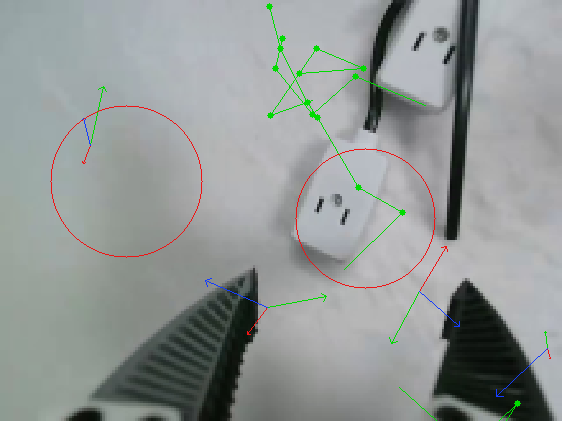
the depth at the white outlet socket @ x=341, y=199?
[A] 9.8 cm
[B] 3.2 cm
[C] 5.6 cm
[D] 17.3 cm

D

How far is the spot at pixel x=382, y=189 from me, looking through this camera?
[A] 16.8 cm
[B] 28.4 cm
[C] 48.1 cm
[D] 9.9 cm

A

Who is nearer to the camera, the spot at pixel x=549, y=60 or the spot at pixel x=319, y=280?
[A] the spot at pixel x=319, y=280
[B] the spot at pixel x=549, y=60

B

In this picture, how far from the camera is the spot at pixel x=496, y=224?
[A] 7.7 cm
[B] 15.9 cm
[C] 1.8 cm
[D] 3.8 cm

B

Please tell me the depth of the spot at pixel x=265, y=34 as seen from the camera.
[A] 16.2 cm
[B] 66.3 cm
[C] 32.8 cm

A

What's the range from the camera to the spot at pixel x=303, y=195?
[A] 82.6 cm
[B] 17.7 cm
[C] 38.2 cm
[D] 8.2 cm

B

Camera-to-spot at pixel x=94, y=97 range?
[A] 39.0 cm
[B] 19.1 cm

B

